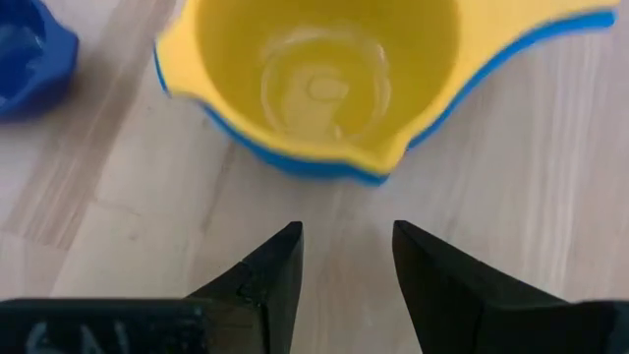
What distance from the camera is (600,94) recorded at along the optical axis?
0.14m

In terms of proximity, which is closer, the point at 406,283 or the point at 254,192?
the point at 406,283

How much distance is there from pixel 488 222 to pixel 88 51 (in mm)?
179

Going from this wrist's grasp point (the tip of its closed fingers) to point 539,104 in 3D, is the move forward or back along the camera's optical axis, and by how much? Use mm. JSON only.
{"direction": "forward", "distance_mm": 26}

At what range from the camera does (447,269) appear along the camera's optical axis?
0.07m

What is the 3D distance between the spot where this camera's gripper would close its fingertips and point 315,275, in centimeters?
2.3

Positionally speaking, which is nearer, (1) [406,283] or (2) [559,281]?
(1) [406,283]

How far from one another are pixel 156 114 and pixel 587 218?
0.18 meters

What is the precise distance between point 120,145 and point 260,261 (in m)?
0.09

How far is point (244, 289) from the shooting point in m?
0.06

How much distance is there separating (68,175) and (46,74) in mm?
38

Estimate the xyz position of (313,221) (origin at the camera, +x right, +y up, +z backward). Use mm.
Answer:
(-1, -16, -123)

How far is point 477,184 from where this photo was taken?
12.8cm

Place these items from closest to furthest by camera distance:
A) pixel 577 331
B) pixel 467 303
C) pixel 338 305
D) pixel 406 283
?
pixel 577 331 < pixel 467 303 < pixel 406 283 < pixel 338 305

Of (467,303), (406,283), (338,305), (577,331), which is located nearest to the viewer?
(577,331)

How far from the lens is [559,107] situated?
0.14m

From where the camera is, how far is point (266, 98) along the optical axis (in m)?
0.12

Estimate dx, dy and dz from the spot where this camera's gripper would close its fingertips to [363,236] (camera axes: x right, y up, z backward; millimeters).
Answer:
(7, -3, -14)

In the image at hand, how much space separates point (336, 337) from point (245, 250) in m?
0.05

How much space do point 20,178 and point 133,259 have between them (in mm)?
56

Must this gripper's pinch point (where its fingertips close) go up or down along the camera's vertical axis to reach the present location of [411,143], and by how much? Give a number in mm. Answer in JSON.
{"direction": "up", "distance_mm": 28}

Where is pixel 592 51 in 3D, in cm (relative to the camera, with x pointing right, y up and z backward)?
(12.3, 5.7, -14.0)

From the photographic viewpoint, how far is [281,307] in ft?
0.23

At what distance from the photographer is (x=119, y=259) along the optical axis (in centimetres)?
11.8

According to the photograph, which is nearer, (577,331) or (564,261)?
(577,331)

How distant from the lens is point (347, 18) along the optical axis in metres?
0.12

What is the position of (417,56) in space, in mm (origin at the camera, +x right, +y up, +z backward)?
(34, 41, -105)
